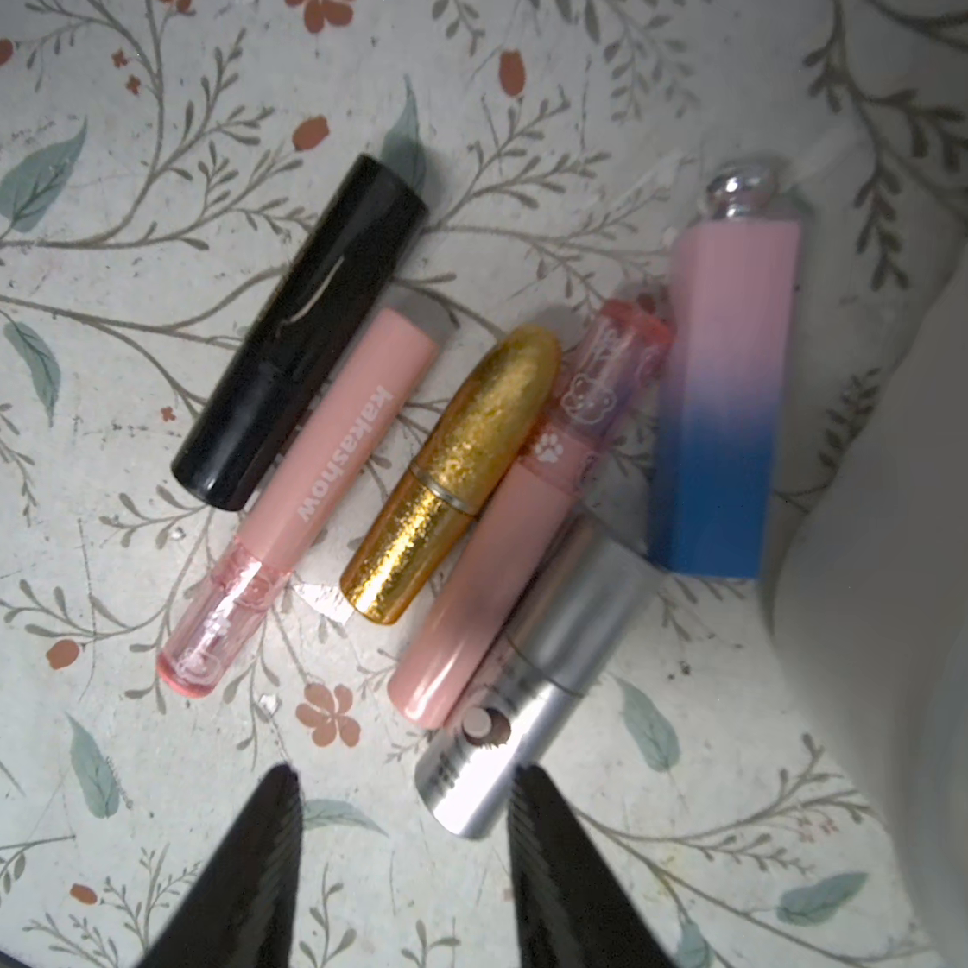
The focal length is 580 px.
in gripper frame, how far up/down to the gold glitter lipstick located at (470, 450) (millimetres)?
up 32 millimetres
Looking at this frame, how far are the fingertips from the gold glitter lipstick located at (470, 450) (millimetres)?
roughly 68 millimetres
